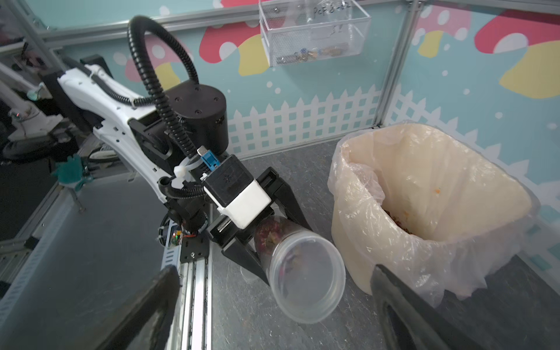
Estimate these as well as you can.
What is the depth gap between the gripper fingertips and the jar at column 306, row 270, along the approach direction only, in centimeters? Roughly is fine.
The jar at column 306, row 270: 3 cm.
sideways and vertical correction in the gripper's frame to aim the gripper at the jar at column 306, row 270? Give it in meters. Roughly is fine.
Move the gripper 0.02 m to the right and 0.04 m down.
